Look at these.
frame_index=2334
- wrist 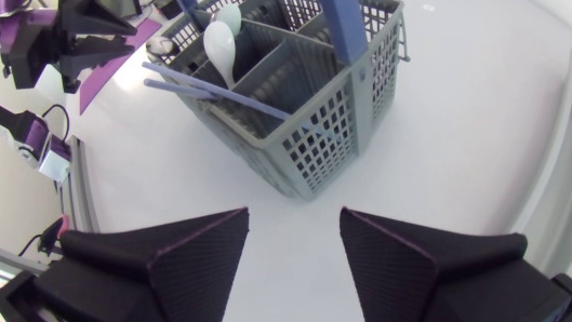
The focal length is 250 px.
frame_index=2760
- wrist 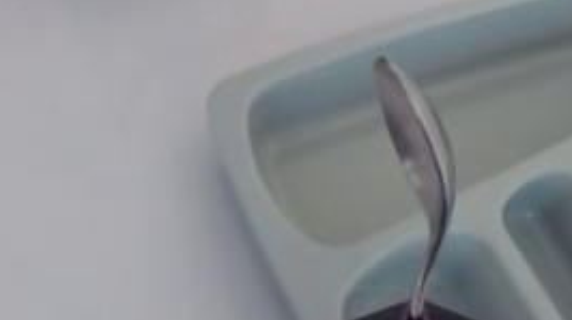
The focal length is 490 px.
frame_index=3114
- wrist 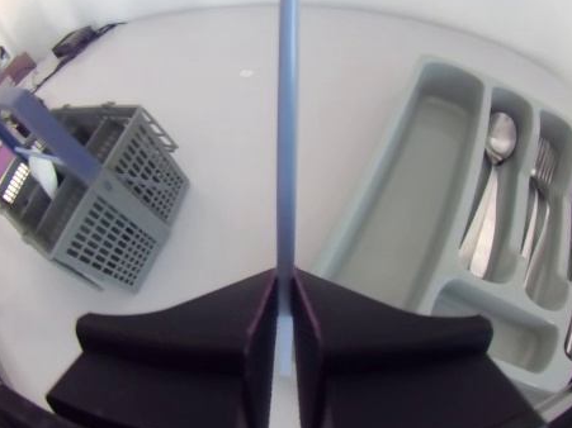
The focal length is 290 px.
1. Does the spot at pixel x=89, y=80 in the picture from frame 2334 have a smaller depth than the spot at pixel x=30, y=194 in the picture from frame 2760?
No.
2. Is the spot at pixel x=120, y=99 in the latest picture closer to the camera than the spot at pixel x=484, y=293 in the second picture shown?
No.
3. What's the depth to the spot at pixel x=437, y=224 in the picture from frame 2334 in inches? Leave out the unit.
7.0
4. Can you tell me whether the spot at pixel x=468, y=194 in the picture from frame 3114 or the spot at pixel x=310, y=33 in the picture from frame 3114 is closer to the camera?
spot at pixel x=468, y=194 in the picture from frame 3114
